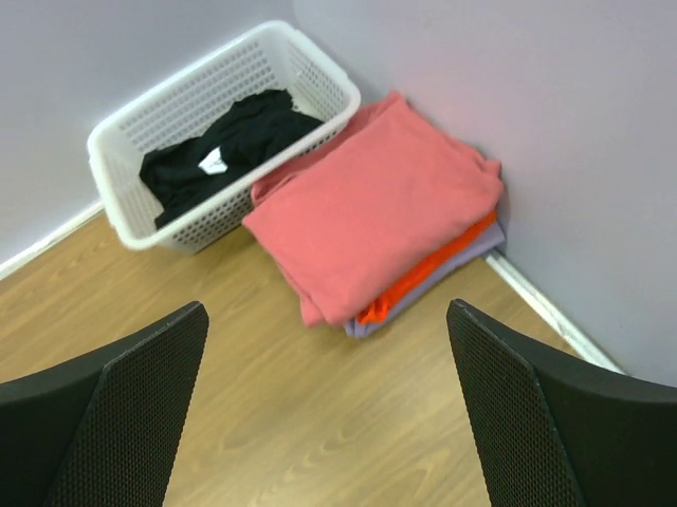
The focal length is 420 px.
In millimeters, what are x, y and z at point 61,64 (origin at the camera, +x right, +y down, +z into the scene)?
(-366, -250, 537)

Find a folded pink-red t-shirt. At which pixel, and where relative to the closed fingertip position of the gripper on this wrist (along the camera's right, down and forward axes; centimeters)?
(379, 204), offset (4.9, -7.9, 32.9)

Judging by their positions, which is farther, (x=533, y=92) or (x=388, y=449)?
(x=388, y=449)

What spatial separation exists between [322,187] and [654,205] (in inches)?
12.76

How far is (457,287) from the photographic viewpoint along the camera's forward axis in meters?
0.484

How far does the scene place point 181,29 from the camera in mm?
587

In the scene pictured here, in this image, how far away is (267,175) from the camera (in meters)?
0.511

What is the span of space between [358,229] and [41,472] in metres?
0.407

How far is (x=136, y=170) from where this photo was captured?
642 millimetres

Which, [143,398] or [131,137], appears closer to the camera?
[143,398]

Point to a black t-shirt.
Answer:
(218, 153)

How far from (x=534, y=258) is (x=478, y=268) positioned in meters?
0.066

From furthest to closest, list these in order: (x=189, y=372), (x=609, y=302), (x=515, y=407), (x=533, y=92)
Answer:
(x=609, y=302) > (x=533, y=92) > (x=189, y=372) > (x=515, y=407)

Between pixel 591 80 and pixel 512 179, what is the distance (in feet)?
0.508

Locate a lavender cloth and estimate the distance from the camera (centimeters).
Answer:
[482, 243], 49.1 centimeters

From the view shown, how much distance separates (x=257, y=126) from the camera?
61.9 cm

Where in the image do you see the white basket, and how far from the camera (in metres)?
[179, 105], 0.646 metres

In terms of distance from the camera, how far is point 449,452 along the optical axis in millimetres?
411

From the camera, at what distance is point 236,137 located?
58.0cm

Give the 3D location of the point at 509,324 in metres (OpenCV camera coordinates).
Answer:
(0.184, 0.076, 0.453)

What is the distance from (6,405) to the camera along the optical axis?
0.208ft
